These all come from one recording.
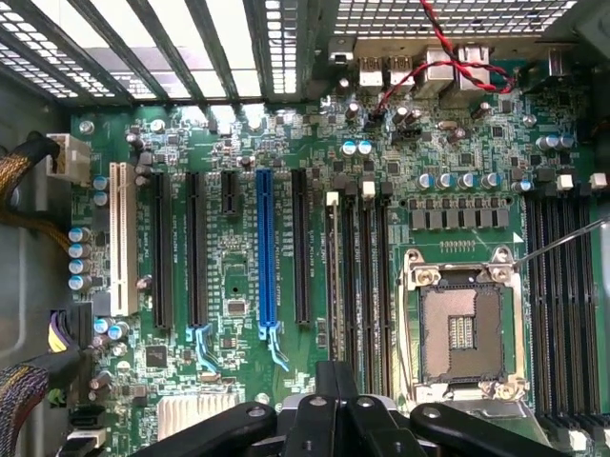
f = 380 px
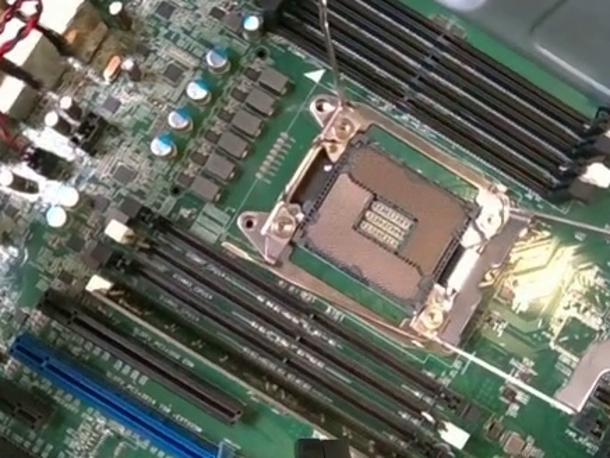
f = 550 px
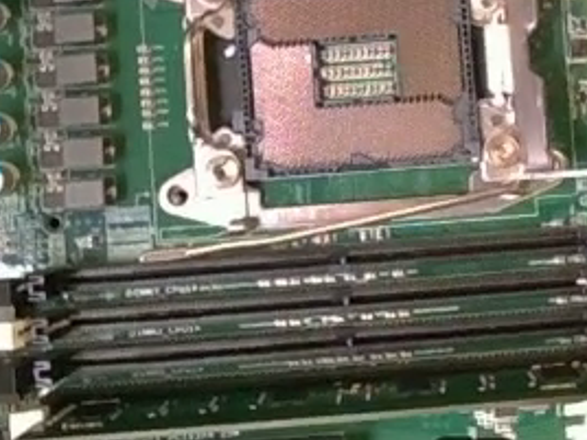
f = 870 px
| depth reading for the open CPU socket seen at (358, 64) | 21.8 cm |
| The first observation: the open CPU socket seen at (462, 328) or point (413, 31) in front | Point (413, 31) |
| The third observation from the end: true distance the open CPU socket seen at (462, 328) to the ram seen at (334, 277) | 8.5 cm |
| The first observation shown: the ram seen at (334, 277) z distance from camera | 22.5 cm |
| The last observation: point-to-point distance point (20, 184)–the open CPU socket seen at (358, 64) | 9.1 cm |
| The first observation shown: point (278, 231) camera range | 22.6 cm |
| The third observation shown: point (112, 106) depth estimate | 22.6 cm |
